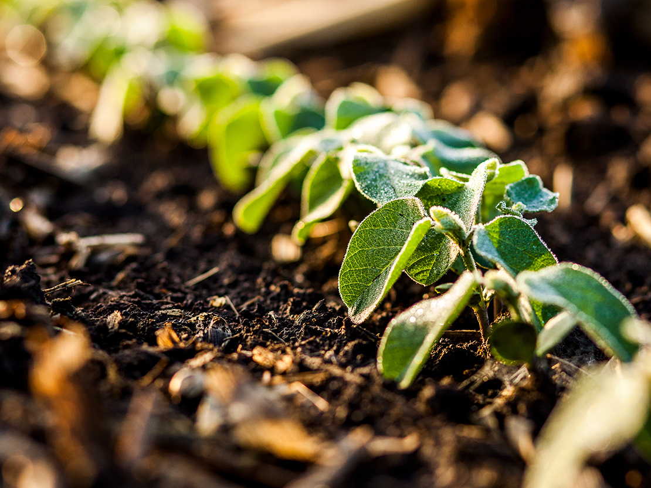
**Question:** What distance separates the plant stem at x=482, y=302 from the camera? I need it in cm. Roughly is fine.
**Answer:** 19 cm

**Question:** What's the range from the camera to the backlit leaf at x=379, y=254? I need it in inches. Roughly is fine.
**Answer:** 8 in

